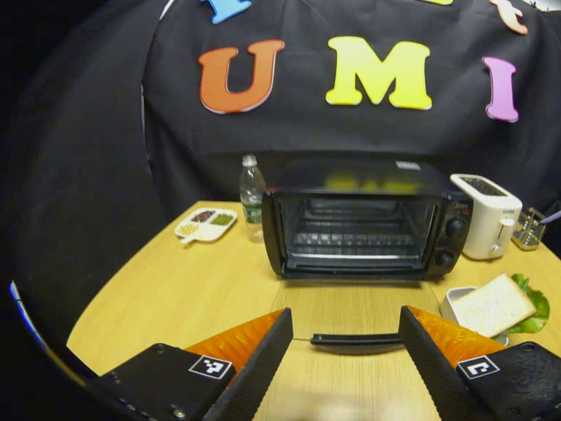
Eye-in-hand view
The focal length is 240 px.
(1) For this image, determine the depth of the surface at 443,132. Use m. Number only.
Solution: 0.581
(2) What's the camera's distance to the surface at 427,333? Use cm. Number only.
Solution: 8.7
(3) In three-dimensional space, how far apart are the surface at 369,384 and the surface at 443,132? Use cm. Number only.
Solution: 78.4
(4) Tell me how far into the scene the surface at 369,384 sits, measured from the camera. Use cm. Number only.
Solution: 20.5
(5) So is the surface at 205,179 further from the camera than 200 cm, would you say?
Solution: No.
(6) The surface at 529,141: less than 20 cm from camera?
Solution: No.
